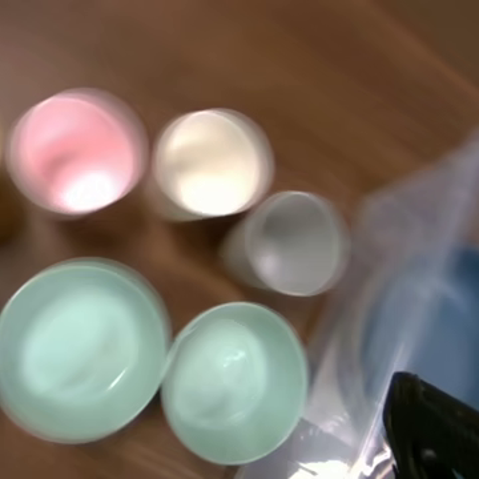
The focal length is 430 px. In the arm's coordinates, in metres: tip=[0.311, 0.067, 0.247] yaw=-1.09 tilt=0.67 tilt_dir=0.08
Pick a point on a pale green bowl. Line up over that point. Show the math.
Pale green bowl: at (81, 327)
Going straight down, the gripper lands at: (84, 331)
Offset right in the picture: about -0.002 m
Offset up in the picture: about 0.003 m
Picture right, in the arm's axes = (cos(yaw), sin(yaw)) = (cos(-1.09), sin(-1.09)) = (0.462, -0.887)
Picture up, in the arm's axes = (-sin(yaw), cos(yaw)) = (0.887, 0.462)
Move = offset right * picture right + offset up * picture up = -0.002 * (0.462, -0.887) + 0.003 * (0.887, 0.462) = (0.002, 0.003) m
New position = tip + move = (0.311, 0.067) + (0.002, 0.003) = (0.313, 0.070) m
Length of the move = sqrt(0.002^2 + 0.003^2) = 0.004 m
Lined up to begin with (within 0.02 m)? 0.004 < 0.02, so yes
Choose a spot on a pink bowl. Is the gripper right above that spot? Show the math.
Pink bowl: at (76, 141)
Going straight down, the gripper lands at: (84, 331)
Offset right in the picture: about -0.014 m
Offset up in the picture: about 0.144 m
Picture right, in the arm's axes = (cos(yaw), sin(yaw)) = (cos(-1.09), sin(-1.09)) = (0.462, -0.887)
Picture up, in the arm's axes = (-sin(yaw), cos(yaw)) = (0.887, 0.462)
Move = offset right * picture right + offset up * picture up = -0.014 * (0.462, -0.887) + 0.144 * (0.887, 0.462) = (0.121, 0.079) m
New position = tip + move = (0.311, 0.067) + (0.121, 0.079) = (0.432, 0.146) m
Length of the move = sqrt(0.121^2 + 0.079^2) = 0.145 m
Lined up (within 0.02 m)? 0.145 >= 0.02, so no
